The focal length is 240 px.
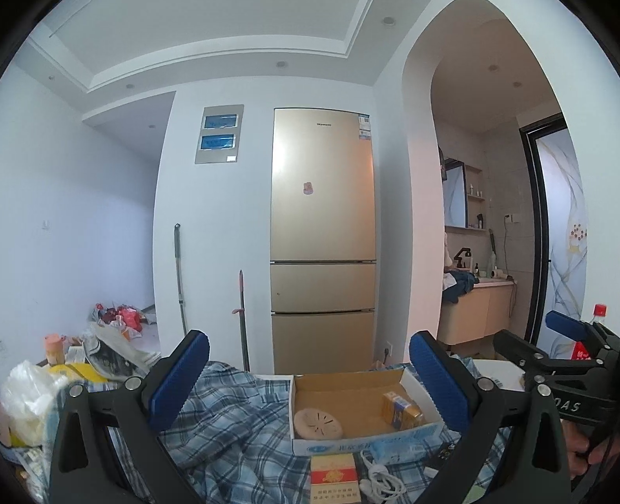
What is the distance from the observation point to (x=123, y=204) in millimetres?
2460

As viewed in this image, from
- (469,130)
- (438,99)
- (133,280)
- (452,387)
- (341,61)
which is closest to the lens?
(452,387)

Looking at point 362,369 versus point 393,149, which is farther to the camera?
point 393,149

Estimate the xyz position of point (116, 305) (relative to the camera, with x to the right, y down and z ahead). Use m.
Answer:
(-2.492, 0.659, 2.310)

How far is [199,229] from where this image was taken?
156.1 cm

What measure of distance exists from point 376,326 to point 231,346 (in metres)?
1.095

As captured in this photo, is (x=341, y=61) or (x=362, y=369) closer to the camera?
(x=362, y=369)

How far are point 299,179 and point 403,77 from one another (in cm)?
105.7

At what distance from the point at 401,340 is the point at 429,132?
1340 millimetres

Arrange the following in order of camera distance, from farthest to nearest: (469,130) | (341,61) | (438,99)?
1. (469,130)
2. (438,99)
3. (341,61)

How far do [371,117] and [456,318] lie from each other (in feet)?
5.344

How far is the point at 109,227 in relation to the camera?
222.6cm

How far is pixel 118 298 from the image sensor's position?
7.735 feet

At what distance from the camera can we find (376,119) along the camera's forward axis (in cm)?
169.1

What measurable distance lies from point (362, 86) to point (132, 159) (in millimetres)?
3028

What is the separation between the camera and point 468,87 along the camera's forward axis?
1232 millimetres

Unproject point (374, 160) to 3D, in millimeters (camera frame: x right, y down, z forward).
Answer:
(493, -698, 1702)

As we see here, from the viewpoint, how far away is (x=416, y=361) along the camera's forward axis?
9.8 cm

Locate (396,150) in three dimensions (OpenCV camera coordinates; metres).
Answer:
(0.569, -0.680, 1.431)

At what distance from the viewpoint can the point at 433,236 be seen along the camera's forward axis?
1.291 meters

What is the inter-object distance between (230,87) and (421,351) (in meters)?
2.145

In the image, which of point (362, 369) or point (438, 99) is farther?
point (438, 99)

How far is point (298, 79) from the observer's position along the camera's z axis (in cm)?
163.5
